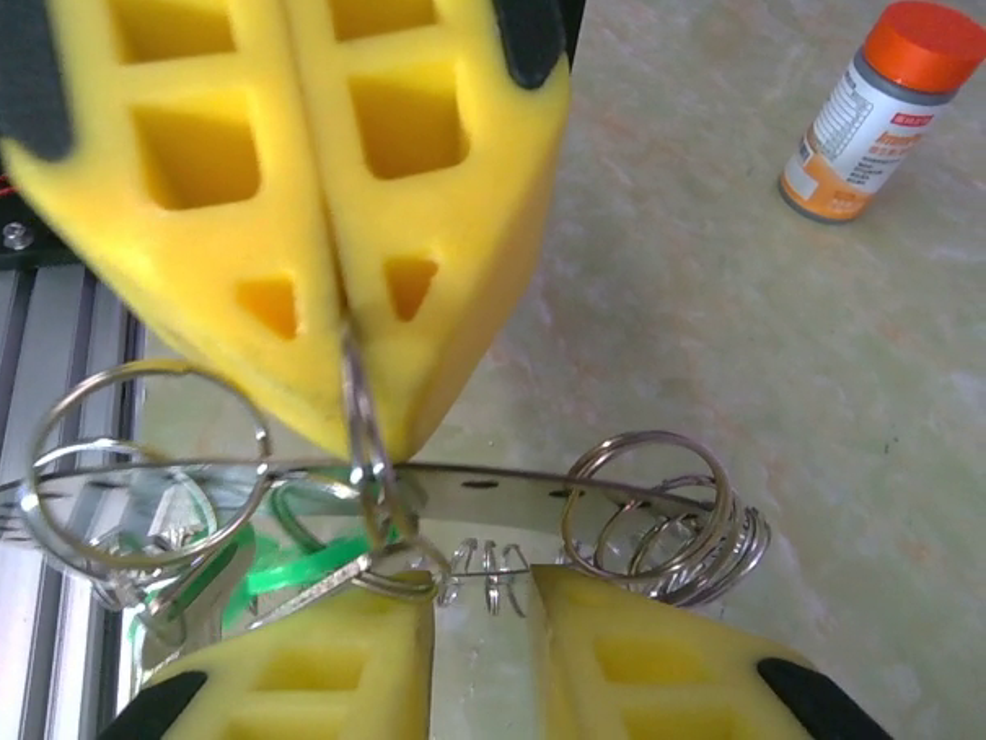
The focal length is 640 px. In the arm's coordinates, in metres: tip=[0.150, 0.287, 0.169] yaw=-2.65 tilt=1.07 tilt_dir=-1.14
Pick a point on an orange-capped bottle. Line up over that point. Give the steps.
Orange-capped bottle: at (923, 48)
Spot straight below the gripper: (433, 722)
Gap right in the picture ~ 0.218 m
Gap up in the picture ~ 0.261 m
Picture right, in the arm's axes = (cos(yaw), sin(yaw)) = (cos(-2.65), sin(-2.65)) = (-0.882, -0.472)
Picture up, in the arm's axes = (-sin(yaw), cos(yaw)) = (0.472, -0.882)
Move = gap right * picture right + gap up * picture up = 0.218 * (-0.882, -0.472) + 0.261 * (0.472, -0.882) = (-0.069, -0.333) m
Goal = tip + move = (0.150, 0.287) + (-0.069, -0.333) = (0.081, -0.046) m
Distance to move = sqrt((-0.069)**2 + (-0.333)**2) = 0.340 m
Lined up before the move (within 0.02 m)? 0.340 >= 0.02, so no
